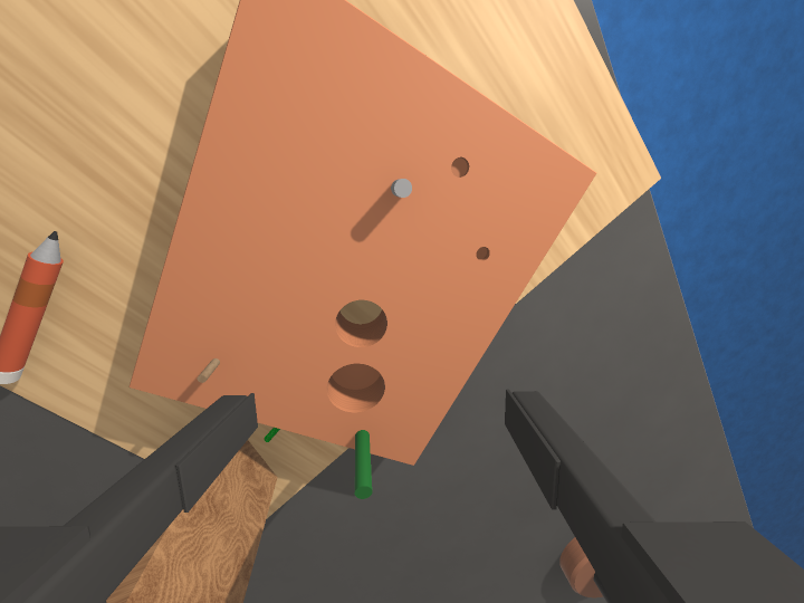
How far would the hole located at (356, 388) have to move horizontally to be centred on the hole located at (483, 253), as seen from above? Around 111 mm.
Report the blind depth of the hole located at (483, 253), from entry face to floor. Around 4 mm.
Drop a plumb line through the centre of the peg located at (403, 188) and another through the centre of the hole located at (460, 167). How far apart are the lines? Around 33 mm.
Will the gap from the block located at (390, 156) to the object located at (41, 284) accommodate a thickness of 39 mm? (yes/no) Yes.
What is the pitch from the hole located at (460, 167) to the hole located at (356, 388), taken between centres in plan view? Around 139 mm.
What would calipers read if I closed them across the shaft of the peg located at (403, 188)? Around 8 mm.
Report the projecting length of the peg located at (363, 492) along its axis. Around 41 mm.
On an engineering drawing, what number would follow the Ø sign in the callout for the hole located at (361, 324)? Around 30 mm.
